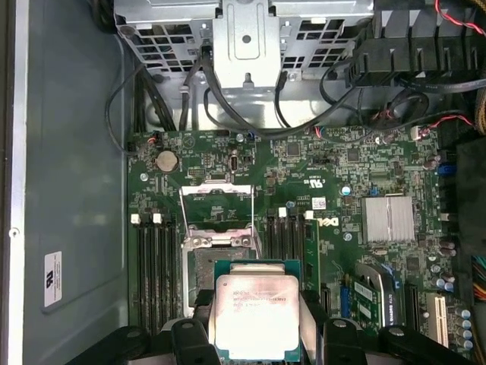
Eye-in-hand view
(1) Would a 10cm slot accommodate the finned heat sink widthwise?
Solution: yes
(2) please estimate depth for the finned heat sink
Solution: 27.8cm, roughly.
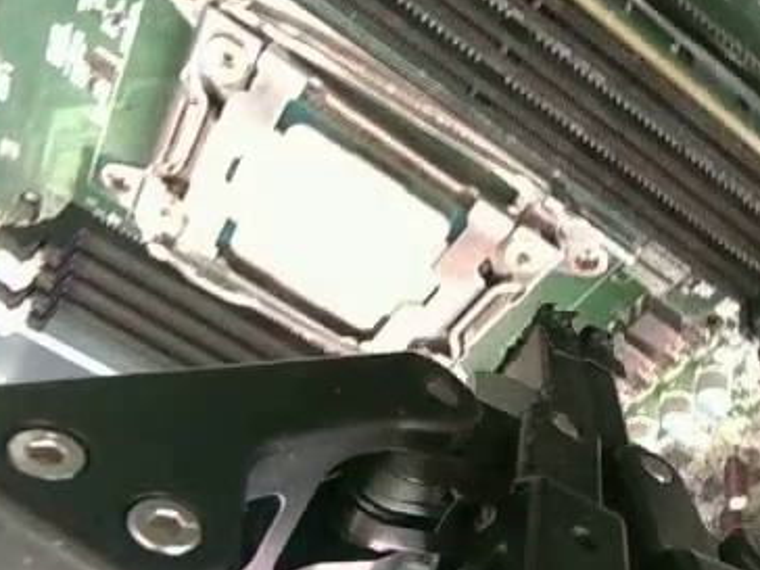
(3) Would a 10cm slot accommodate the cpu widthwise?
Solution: yes
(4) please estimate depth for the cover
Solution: 16.3cm, roughly.
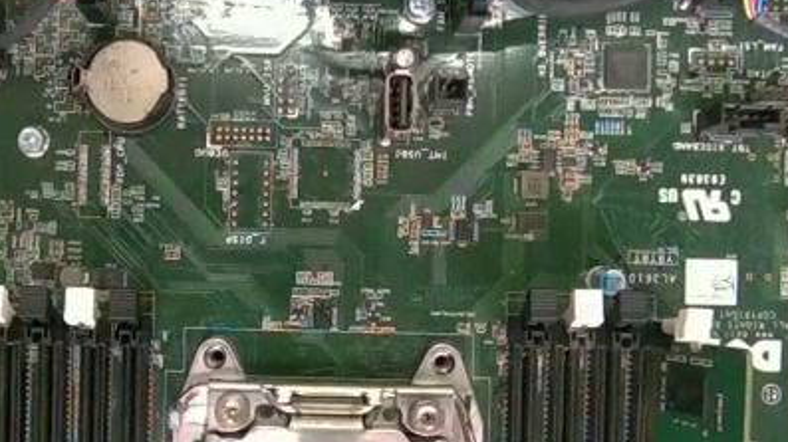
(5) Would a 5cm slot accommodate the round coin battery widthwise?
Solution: yes
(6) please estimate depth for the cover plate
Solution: 18.7cm, roughly.
